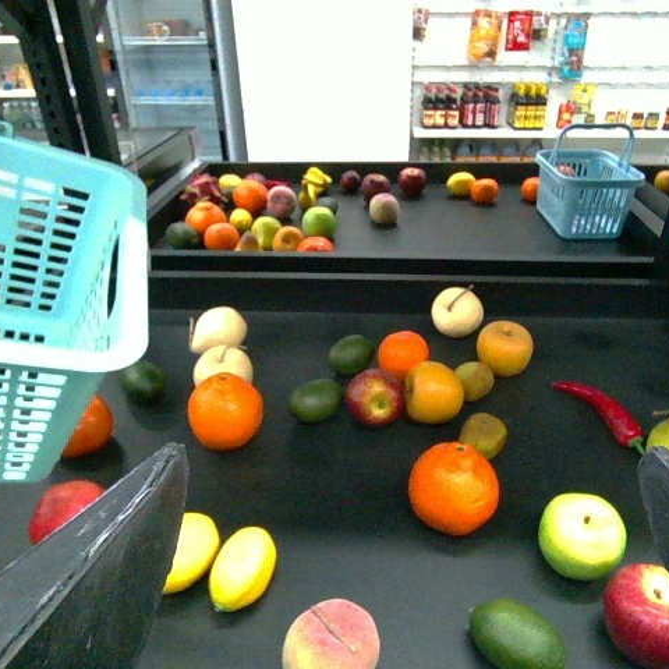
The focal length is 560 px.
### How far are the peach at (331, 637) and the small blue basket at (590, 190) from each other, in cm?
134.1 centimeters

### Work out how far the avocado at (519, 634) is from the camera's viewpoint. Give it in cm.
46.0 centimeters

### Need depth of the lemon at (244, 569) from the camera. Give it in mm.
525 millimeters

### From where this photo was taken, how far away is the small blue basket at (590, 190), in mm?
1448 millimeters

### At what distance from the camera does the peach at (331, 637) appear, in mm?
443 millimeters

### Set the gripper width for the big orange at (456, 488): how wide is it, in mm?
97 millimeters

